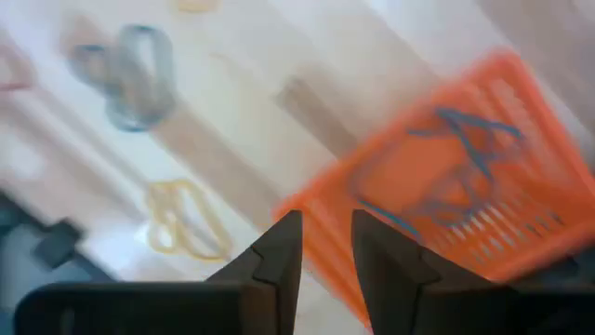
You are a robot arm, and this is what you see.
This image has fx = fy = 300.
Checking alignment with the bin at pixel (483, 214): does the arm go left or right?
right
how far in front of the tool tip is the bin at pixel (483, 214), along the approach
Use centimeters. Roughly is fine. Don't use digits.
ten centimetres
